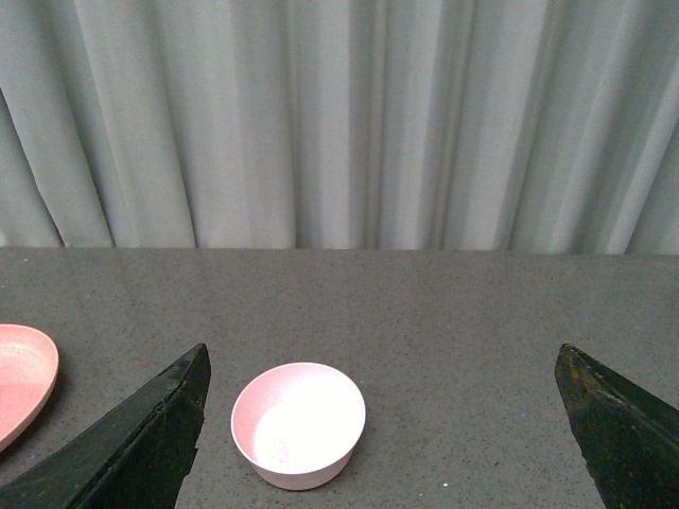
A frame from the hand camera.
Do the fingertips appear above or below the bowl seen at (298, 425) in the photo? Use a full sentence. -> In the photo, the fingertips are above the bowl seen at (298, 425).
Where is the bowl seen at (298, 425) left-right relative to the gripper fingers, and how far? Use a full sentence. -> Measured left/right from the fingertips, the bowl sits 2.0 inches to the left.
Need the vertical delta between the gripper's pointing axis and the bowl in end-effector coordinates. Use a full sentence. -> In the wrist camera image, the vertical offset of the bowl from the gripper's pointing line is 11.4 inches down.
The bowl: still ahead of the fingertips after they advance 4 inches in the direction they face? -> yep
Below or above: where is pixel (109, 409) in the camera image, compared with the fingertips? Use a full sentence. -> Pixel (109, 409) appears below the fingertips in the camera image.
